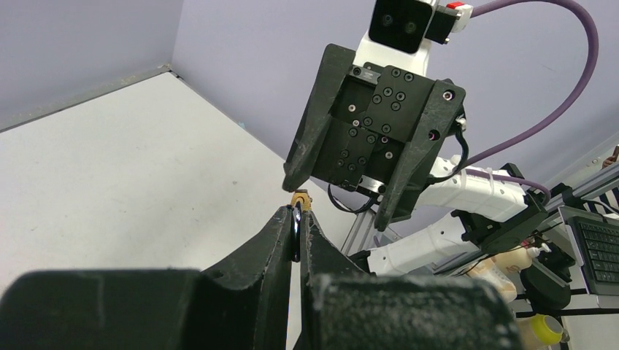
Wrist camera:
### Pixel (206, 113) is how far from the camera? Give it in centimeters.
Around 89.5 cm

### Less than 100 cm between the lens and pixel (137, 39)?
Yes

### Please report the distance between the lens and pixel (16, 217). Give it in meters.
Around 0.528 m

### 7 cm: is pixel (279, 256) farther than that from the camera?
Yes

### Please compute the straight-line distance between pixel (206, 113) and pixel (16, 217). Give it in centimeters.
Around 49.0 cm

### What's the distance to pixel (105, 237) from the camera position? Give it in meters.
Around 0.574 m

